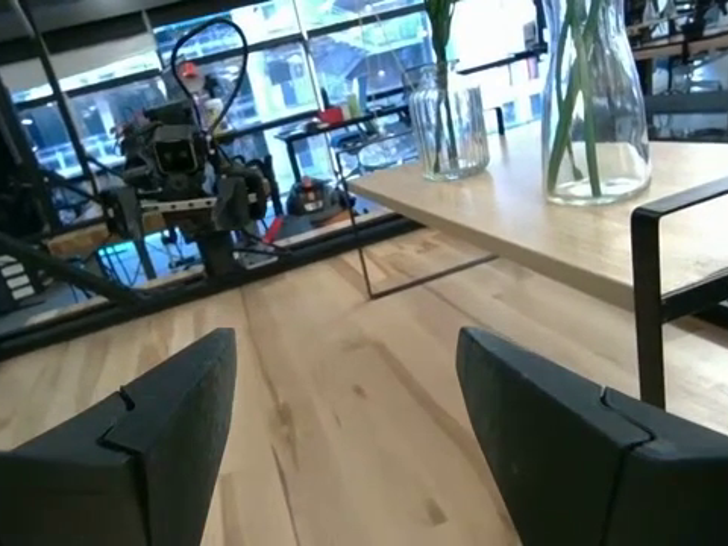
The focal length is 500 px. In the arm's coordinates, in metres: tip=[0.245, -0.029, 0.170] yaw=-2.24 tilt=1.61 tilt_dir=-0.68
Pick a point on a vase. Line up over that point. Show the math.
Vase: at (595, 123)
Going straight down, the gripper lands: below the image
Error right in the image ≈ 0.155 m
Error up in the image ≈ 0.190 m
Image right, in the arm's axes = (cos(yaw), sin(yaw)) = (cos(-2.24), sin(-2.24)) = (-0.620, -0.784)
Image up, in the arm's axes = (-sin(yaw), cos(yaw)) = (0.784, -0.620)
Move = error right * image right + error up * image up = 0.155 * (-0.620, -0.784) + 0.190 * (0.784, -0.620) = (0.053, -0.239) m
New position = tip + move = (0.245, -0.029) + (0.053, -0.239) = (0.298, -0.268) m
Length of the move = sqrt(0.053^2 + (-0.239)^2) = 0.245 m
Lined up before moving (within 0.02 m)? 0.245 >= 0.02, so no
